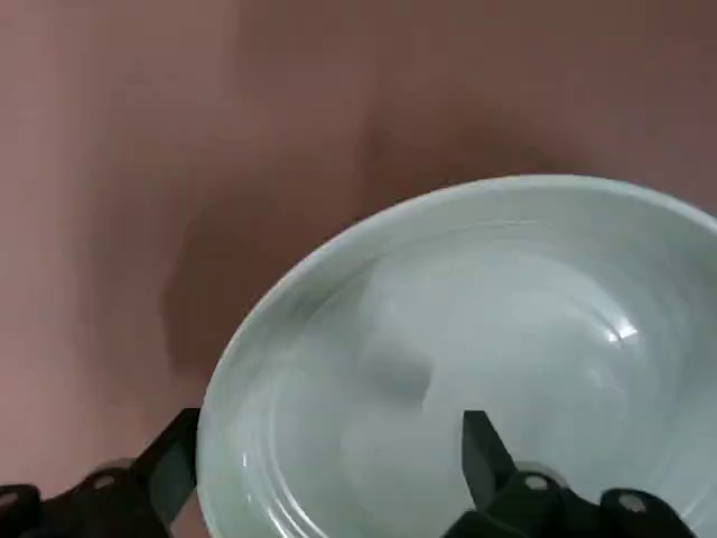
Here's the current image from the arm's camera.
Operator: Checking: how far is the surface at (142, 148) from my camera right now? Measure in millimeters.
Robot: I'd estimate 126mm.
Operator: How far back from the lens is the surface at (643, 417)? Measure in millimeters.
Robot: It's roughly 149mm from the lens.
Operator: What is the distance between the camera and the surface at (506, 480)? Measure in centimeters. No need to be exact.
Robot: Estimated at 10cm.
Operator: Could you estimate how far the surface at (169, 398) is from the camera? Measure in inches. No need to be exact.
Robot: Roughly 6in.
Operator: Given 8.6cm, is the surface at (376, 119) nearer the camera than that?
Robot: No
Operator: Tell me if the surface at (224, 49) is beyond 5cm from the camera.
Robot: Yes
